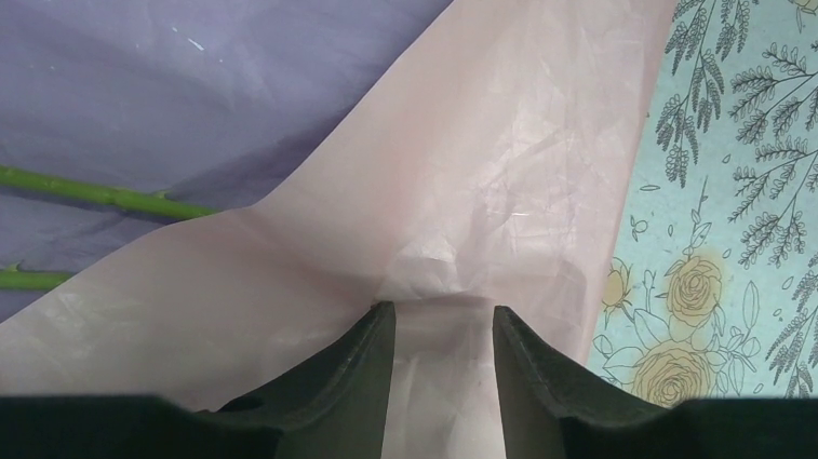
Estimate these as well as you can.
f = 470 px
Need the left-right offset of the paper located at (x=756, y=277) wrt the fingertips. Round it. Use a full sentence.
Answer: The lateral offset of the paper located at (x=756, y=277) from the gripper fingertips is 5 in to the right.
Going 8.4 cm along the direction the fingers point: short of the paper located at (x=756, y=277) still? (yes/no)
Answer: No
